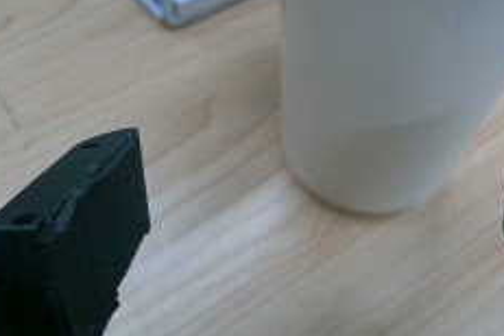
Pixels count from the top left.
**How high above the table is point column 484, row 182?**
Its height is 0.0 inches.

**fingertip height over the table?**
The drop is 2.1 inches.

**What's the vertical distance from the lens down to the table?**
It's 5.8 inches up.

